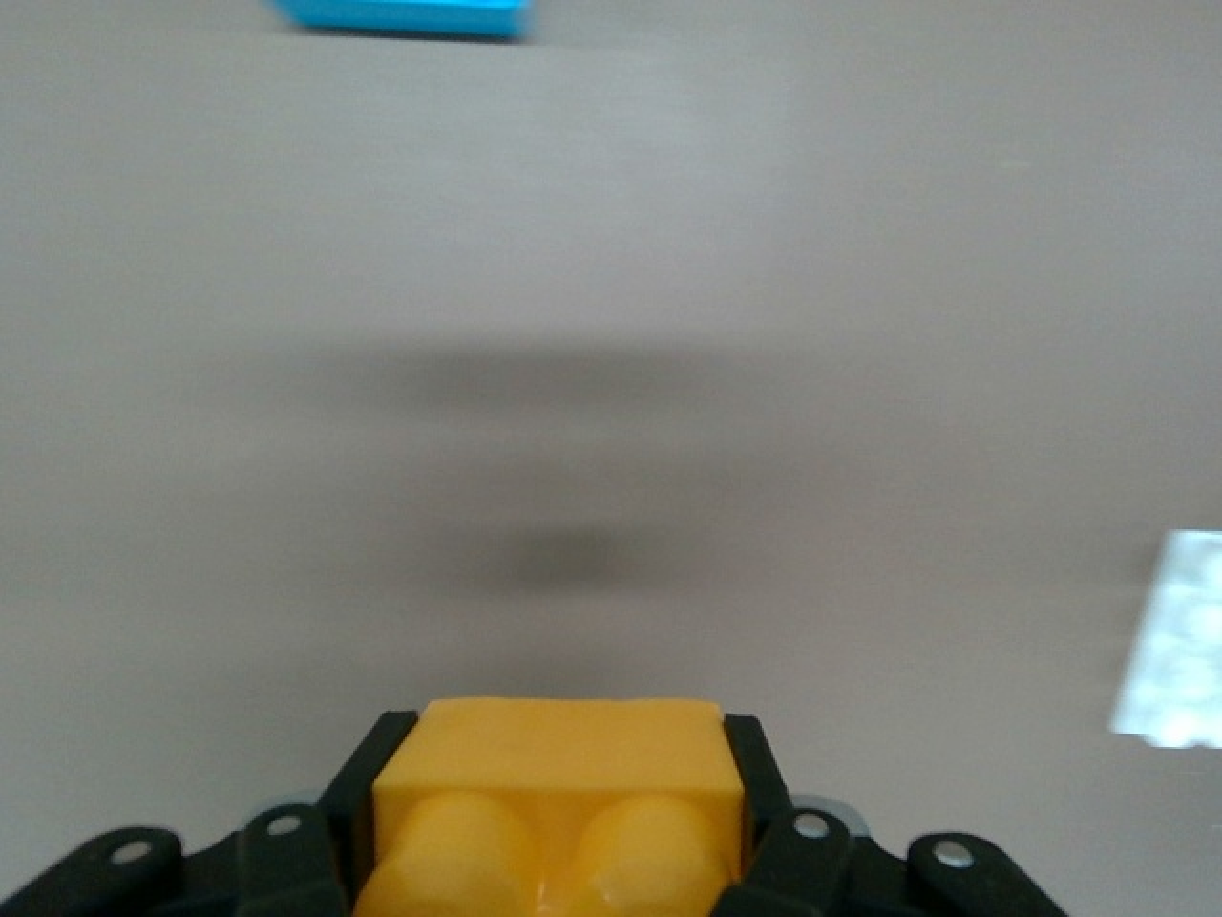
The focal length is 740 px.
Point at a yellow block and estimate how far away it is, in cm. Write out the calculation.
Location: (516, 807)
Edges: (375, 808), (741, 808)
Size in the image = 741 - 375 = 366 px
True size ≈ 6.1 cm
Distance = focal length · true size / size in the image = 740 · 6.1 / 366 = 12.3 cm
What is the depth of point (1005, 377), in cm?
36.5
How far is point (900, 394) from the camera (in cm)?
36.4
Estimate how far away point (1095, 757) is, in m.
0.439
